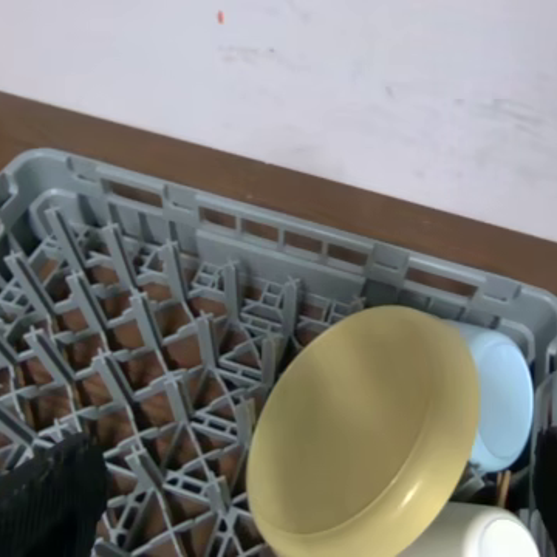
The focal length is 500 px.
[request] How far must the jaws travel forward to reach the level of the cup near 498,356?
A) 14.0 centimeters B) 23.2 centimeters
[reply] B
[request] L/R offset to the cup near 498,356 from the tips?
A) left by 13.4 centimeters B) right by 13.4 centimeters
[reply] B
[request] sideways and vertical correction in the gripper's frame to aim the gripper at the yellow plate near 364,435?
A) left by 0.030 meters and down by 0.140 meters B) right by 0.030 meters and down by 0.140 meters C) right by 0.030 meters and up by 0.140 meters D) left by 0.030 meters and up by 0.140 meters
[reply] B
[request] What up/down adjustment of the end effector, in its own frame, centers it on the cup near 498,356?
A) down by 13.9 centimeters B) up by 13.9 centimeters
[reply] A
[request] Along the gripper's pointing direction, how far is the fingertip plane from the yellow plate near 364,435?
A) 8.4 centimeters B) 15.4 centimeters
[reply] B
